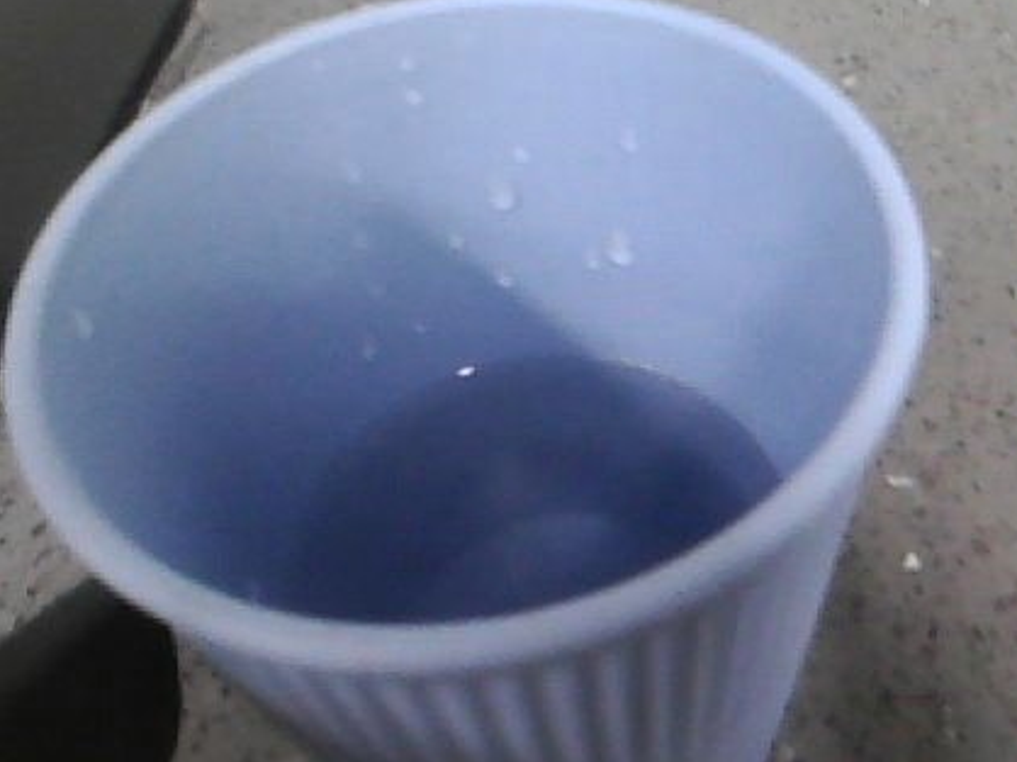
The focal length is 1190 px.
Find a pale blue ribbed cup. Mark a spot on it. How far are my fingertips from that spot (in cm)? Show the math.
Where the fingertips would meet: pixel (636, 637), depth ≈ 11.7 cm
Pale blue ribbed cup: pixel (602, 174), depth ≈ 15.1 cm
Forward = object depth − fingertip depth = 15.1 − 11.7 = 3.4 cm
Right of the fingertips ≈ -0.4 cm
Down from the fingertips ≈ -4.9 cm
Straight-line distance = √(forward² + right² + down²) = √(3.4² + (-0.4)² + (-4.9)²) = 6.0 cm
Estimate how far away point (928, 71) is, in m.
0.303
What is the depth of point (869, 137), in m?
0.118
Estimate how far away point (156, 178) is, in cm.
12.8
